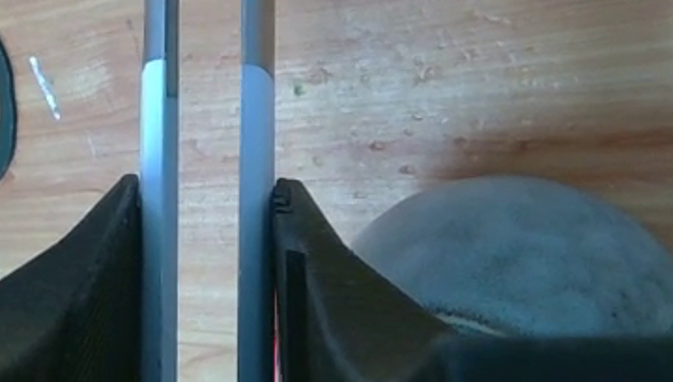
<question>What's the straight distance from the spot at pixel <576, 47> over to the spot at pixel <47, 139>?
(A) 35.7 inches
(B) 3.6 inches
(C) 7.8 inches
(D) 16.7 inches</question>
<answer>(C)</answer>
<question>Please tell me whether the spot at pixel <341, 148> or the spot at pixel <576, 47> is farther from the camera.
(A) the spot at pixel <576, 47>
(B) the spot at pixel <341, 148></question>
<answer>(B)</answer>
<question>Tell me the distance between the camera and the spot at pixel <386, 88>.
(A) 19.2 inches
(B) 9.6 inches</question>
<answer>(B)</answer>
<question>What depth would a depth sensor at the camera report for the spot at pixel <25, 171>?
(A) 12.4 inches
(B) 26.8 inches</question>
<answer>(A)</answer>
